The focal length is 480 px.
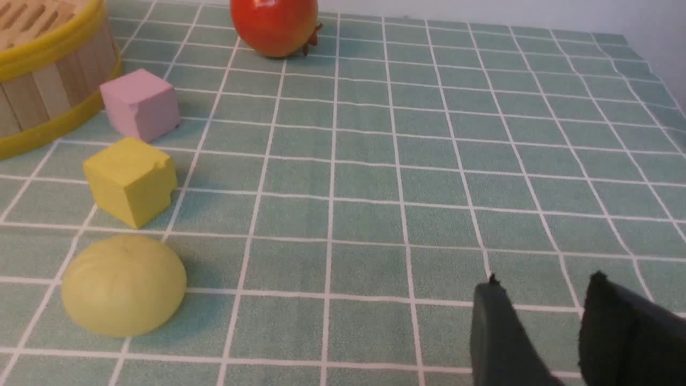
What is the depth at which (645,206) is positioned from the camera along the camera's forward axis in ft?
1.158

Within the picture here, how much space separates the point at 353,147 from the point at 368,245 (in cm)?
9.8

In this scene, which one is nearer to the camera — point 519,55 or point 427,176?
point 427,176

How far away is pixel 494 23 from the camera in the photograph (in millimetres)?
562

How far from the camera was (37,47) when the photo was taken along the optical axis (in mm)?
309

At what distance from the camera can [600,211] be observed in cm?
34.5

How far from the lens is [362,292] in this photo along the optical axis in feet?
0.902

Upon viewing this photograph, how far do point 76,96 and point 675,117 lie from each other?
508 mm

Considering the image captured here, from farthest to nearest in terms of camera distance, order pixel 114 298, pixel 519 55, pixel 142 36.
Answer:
pixel 519 55 → pixel 142 36 → pixel 114 298

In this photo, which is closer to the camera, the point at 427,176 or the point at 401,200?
the point at 401,200

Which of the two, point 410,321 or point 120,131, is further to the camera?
point 120,131

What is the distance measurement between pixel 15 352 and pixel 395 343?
7.30 inches

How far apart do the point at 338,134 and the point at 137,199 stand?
16.0 cm

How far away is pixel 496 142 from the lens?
394mm

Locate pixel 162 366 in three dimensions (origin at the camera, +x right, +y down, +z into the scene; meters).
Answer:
(-0.087, 0.080, 0.234)

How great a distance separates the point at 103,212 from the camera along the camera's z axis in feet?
0.984

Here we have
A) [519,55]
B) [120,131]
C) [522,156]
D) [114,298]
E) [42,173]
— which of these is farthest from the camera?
[519,55]

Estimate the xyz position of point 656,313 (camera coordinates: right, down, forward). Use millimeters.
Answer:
(62, 23, 96)

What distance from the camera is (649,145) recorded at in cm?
41.1

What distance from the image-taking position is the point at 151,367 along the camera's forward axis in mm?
233

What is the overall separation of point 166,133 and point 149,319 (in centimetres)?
17.4

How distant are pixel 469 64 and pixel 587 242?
0.233 m

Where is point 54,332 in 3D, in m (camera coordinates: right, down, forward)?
(-0.143, 0.066, 0.241)
